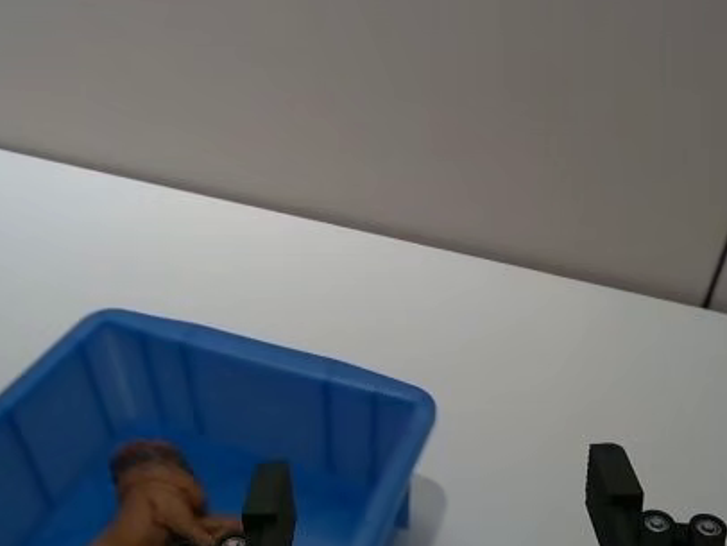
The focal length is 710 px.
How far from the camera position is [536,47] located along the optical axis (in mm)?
426

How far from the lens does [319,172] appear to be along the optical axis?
54.3cm

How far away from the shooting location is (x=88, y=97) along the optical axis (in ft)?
1.95

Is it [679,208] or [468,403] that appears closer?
[468,403]

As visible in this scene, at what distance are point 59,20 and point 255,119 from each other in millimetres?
172

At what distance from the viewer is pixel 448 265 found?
1.666ft

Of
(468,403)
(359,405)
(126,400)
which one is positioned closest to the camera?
(359,405)

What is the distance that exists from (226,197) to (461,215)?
20.0 cm

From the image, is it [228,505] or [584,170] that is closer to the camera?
[228,505]

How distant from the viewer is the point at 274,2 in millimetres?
483

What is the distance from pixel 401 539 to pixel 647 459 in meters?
0.14

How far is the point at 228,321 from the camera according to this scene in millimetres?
462

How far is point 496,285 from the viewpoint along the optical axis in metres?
0.49

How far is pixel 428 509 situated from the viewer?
345mm

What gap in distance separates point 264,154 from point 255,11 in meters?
0.11

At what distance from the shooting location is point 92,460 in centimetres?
36.1

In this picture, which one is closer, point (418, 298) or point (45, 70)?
point (418, 298)

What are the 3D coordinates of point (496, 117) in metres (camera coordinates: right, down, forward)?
(0.088, -0.102, 0.462)

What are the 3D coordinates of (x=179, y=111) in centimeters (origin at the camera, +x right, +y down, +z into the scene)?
(-14.2, -12.5, 56.5)

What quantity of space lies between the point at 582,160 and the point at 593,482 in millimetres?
329

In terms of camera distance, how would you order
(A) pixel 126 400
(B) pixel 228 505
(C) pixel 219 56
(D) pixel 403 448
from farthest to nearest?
(C) pixel 219 56, (A) pixel 126 400, (B) pixel 228 505, (D) pixel 403 448

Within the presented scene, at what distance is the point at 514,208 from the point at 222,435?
254 millimetres

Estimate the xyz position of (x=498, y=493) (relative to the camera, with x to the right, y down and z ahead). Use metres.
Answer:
(0.069, 0.112, 0.352)
